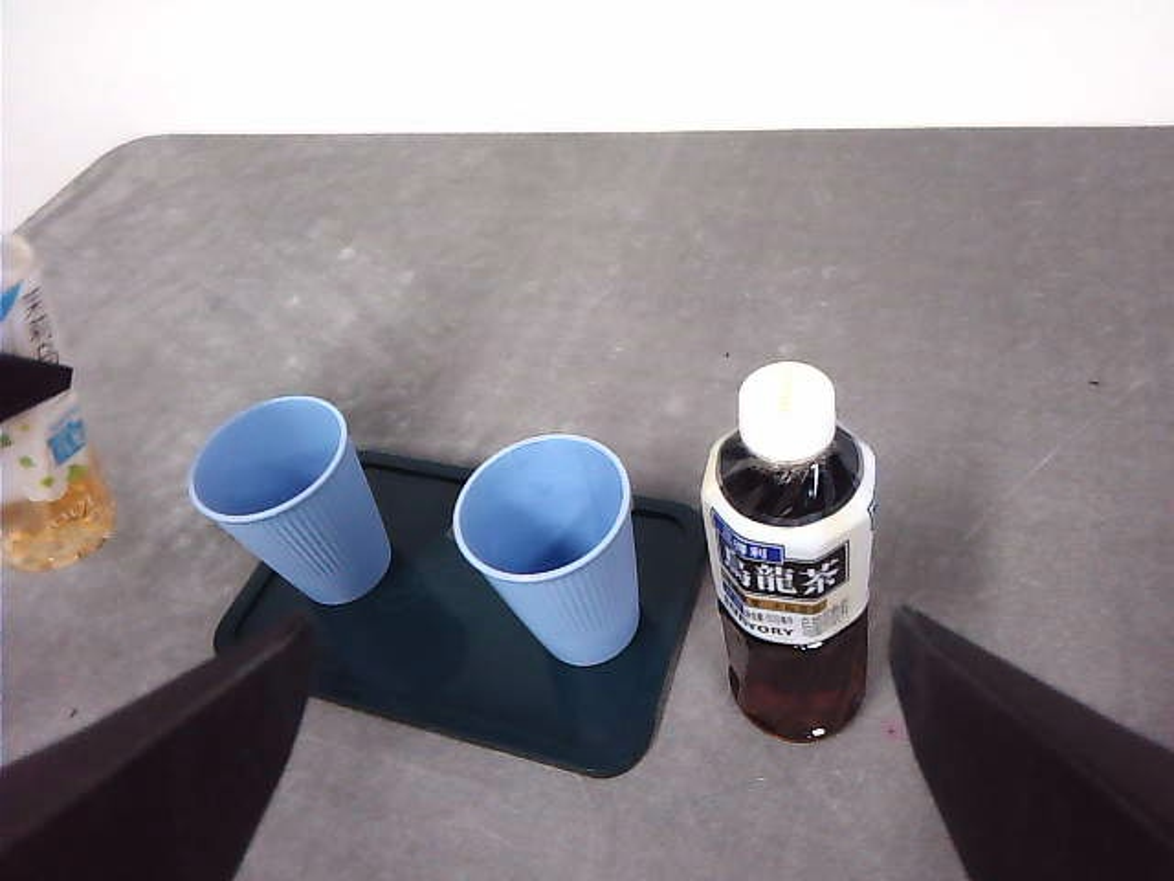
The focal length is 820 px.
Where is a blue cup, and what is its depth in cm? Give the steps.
Position in the image: (276, 478)
Opposite edges: (224, 425), (389, 556)
Size in the image = √((389 − 224)² + (556 − 425)²) = 211 px
Real size ≈ 11.6 cm
Depth = focal length × real size / size in the image = 820 × 11.6 / 211 = 45.1 cm
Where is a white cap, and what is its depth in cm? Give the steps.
Position in the image: (789, 395)
Opposite edges: (787, 362), (787, 463)
Size in the image = 463 − 362 = 101 px
Real size ≈ 3.3 cm
Depth = focal length × real size / size in the image = 820 × 3.3 / 101 = 26.8 cm
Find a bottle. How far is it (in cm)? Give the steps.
Position in the image: (789, 485)
Opposite edges: (708, 551), (870, 551)
Size in the image = 870 − 708 = 162 px
Real size ≈ 5.7 cm
Depth = focal length × real size / size in the image = 820 × 5.7 / 162 = 28.9 cm
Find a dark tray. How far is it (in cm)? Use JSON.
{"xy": [430, 652], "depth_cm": 45.0}
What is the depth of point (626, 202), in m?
0.701
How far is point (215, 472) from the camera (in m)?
0.434
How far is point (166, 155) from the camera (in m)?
0.902
